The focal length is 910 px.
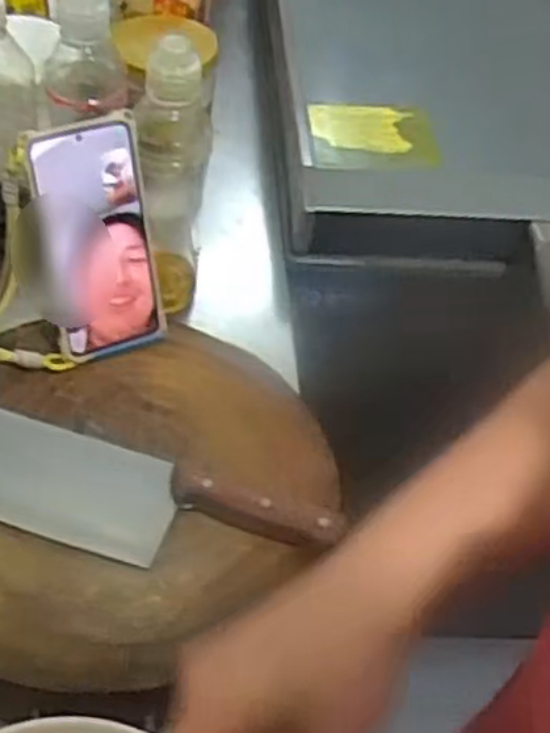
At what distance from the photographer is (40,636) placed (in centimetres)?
52.2

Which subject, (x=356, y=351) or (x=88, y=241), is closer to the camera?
(x=88, y=241)

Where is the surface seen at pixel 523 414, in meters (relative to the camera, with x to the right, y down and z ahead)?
(0.100, 0.020, 0.382)

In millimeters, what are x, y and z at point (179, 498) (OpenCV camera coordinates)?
(-63, 86, 589)

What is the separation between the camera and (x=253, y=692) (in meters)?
0.319

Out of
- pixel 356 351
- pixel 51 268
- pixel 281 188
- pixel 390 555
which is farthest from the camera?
pixel 356 351

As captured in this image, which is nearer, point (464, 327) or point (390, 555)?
point (390, 555)

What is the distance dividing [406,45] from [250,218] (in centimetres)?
55.8

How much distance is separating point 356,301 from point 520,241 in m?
0.155

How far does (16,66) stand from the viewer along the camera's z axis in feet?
2.500

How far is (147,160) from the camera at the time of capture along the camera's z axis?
2.759 ft

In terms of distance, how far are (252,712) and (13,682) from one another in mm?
241

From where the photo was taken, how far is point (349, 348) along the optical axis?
92.8 centimetres

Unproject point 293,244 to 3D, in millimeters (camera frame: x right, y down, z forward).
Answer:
(15, -109, 849)

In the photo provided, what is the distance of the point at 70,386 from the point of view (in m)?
0.659

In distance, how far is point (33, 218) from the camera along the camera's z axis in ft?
2.031

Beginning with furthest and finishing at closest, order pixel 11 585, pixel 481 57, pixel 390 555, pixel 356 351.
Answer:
pixel 481 57 > pixel 356 351 > pixel 11 585 > pixel 390 555

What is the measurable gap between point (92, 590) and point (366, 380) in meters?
0.468

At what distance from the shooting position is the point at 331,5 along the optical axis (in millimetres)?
1430

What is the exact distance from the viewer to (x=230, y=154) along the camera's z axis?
1.051 meters

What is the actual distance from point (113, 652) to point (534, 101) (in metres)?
1.324

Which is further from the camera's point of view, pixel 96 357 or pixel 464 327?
pixel 464 327

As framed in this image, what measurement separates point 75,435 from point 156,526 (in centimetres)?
9.1
